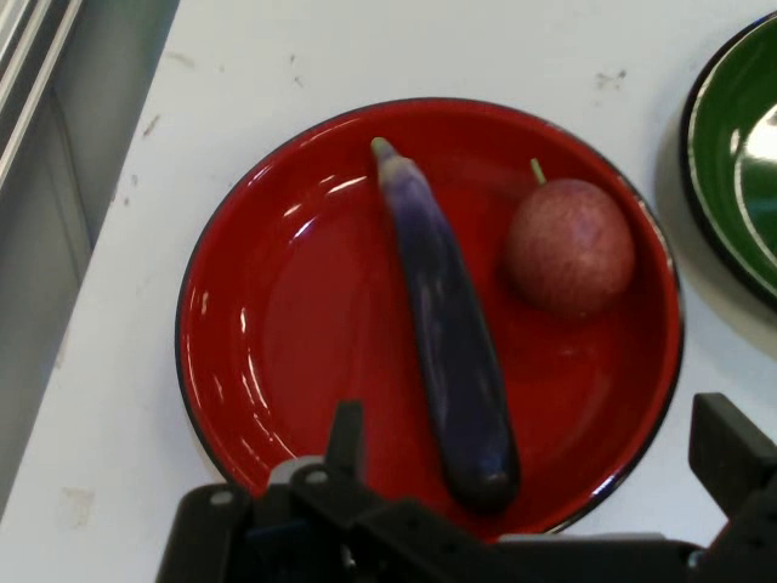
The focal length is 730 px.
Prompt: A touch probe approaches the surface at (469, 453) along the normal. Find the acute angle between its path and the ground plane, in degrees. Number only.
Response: 84

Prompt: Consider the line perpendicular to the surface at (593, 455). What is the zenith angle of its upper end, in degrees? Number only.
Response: 55

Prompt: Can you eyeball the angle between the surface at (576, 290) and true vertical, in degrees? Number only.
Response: 31

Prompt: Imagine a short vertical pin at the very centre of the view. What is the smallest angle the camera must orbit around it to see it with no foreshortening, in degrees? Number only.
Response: 64

